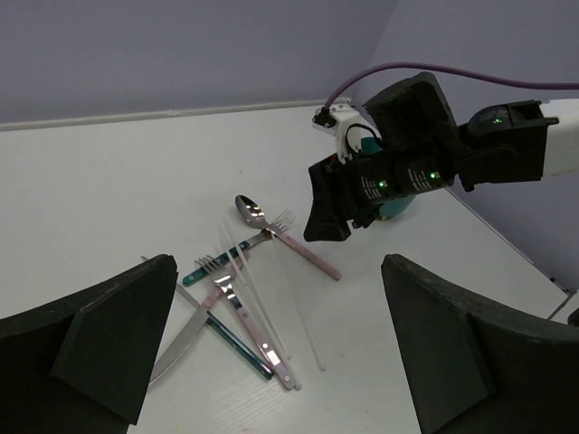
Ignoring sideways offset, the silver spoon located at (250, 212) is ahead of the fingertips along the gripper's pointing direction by 29 cm.
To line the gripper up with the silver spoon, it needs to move 6 cm left.
